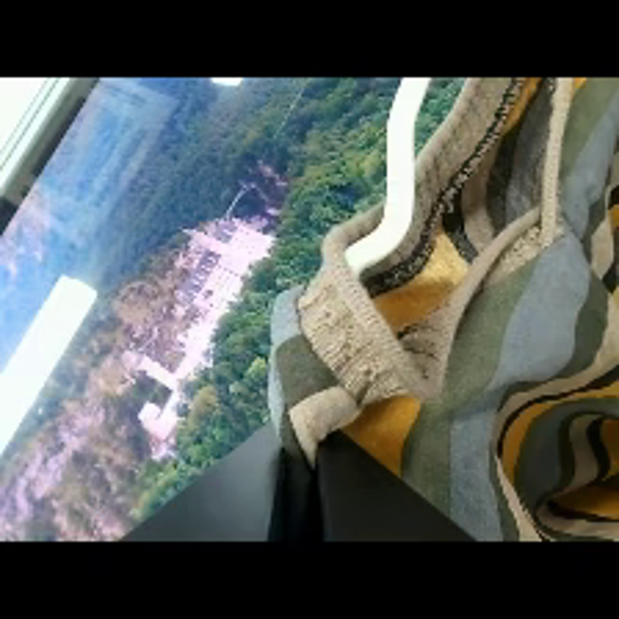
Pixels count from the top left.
How far away does the surface at (120, 391) sit from the point where this was shot?
A) 1316 millimeters
B) 617 millimeters
C) 2805 millimeters
D) 290 millimeters
=> B) 617 millimeters
The surface at (280, 145) is how far from the camera?
A) 623 millimeters
B) 1298 millimeters
=> A) 623 millimeters
the surface at (142, 263) further than 900 millimeters from cam
A) Yes
B) No
=> B) No
need distance the surface at (92, 197) to the surface at (280, 145)
A) 417 millimeters
B) 231 millimeters
C) 70 millimeters
D) 127 millimeters
=> B) 231 millimeters
Find the depth of the surface at (17, 473).
A) 639 millimeters
B) 1150 millimeters
=> A) 639 millimeters
What's the depth of the surface at (192, 349) in this frame?
A) 306 millimeters
B) 595 millimeters
=> B) 595 millimeters
Work out how far the surface at (17, 473) is from the surface at (142, 263).
A) 236 millimeters
B) 417 millimeters
C) 133 millimeters
D) 75 millimeters
=> A) 236 millimeters
